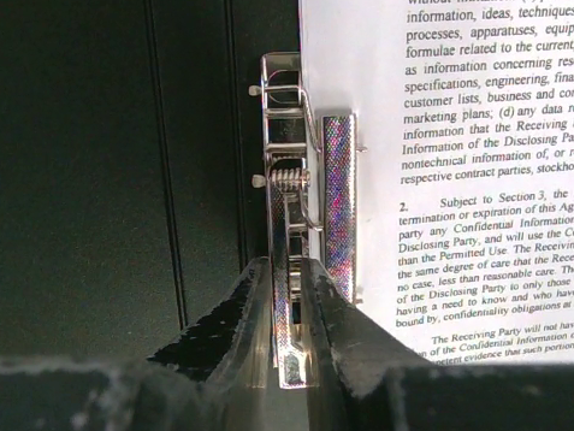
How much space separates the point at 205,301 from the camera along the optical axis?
16.0 centimetres

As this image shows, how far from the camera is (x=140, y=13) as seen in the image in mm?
128

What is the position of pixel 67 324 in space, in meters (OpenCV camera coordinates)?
(-0.067, 0.034, 0.159)

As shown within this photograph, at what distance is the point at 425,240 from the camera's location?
15.7 cm

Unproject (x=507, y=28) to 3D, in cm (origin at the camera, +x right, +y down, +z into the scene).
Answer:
(5.8, -5.0, 13.6)

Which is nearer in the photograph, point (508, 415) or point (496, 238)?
point (508, 415)

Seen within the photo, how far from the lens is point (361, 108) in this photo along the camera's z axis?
0.460 feet

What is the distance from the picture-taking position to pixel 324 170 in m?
0.144

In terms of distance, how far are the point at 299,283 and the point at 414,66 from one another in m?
0.068

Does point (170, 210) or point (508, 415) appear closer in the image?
point (508, 415)

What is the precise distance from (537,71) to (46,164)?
5.38 inches

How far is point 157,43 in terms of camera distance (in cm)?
13.1

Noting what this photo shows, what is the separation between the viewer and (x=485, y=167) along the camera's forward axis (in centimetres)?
15.0

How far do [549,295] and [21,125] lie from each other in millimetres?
167

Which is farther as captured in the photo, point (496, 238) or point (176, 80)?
point (496, 238)

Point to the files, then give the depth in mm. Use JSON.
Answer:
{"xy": [555, 102], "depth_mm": 145}

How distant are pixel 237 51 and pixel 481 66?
6.6 centimetres

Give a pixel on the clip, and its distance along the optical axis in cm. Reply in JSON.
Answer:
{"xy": [302, 199], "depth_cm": 14.6}

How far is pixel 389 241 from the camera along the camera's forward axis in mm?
156
